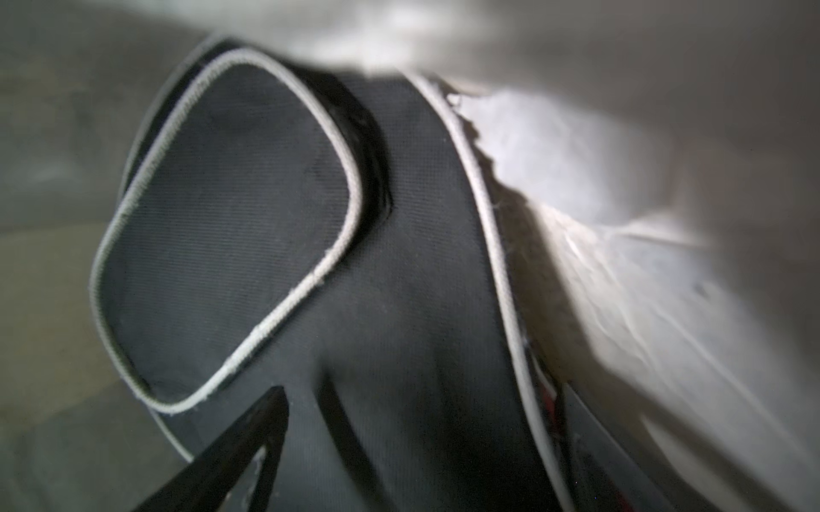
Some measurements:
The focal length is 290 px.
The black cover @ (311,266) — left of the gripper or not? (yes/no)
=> yes
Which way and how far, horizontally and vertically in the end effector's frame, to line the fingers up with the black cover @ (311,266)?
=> It's 35 millimeters left and 37 millimeters up.
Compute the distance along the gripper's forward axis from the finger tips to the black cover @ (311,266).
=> Around 24 millimeters forward.
